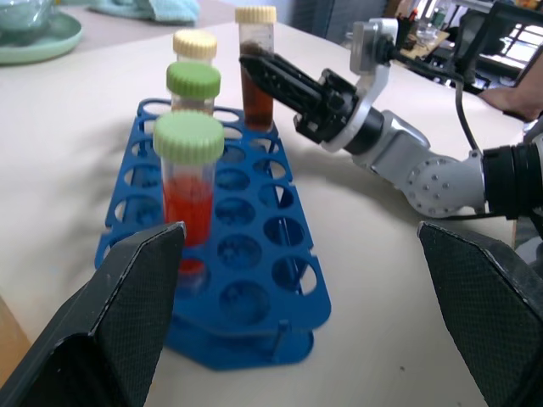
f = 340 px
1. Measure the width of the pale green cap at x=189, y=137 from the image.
From the image, the width of the pale green cap at x=189, y=137 is estimated at 1.2 in.
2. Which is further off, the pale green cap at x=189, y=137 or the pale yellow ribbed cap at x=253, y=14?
Of the pale green cap at x=189, y=137 and the pale yellow ribbed cap at x=253, y=14, the more distant from the viewpoint is the pale yellow ribbed cap.
